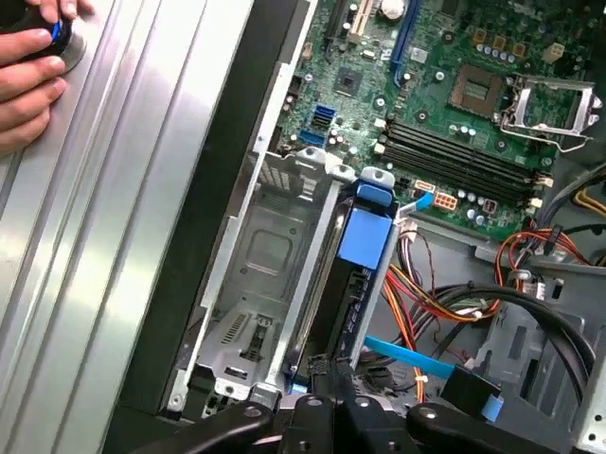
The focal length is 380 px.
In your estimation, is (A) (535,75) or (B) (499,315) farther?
(A) (535,75)

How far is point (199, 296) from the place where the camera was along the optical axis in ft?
0.572

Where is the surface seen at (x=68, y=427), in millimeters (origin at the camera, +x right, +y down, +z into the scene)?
(-218, 183, 344)

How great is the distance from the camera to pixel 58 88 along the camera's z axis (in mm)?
330

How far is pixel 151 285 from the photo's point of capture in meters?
0.348

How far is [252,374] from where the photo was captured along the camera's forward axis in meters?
0.205

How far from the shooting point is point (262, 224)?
0.346m

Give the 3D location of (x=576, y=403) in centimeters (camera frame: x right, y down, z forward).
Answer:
(16.8, 10.6, 22.8)

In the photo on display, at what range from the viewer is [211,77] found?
0.350m

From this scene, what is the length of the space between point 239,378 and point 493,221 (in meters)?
0.265

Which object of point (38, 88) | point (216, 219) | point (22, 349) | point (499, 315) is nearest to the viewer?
point (216, 219)

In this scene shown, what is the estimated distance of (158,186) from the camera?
34.9 centimetres

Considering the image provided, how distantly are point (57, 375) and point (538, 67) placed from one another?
526mm

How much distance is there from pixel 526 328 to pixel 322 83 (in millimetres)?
266

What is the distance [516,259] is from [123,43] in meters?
0.414

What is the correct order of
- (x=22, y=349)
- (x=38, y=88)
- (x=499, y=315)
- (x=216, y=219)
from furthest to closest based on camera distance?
(x=22, y=349) → (x=38, y=88) → (x=499, y=315) → (x=216, y=219)

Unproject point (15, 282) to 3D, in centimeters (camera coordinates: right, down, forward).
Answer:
(-26.6, 4.7, 34.3)

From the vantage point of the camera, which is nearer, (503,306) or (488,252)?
(503,306)

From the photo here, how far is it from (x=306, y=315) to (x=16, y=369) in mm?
316

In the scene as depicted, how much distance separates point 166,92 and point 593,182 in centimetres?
38.9

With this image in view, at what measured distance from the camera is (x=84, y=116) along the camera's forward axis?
34.6cm

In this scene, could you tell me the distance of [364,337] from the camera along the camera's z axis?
201 mm

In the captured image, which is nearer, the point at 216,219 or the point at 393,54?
the point at 216,219
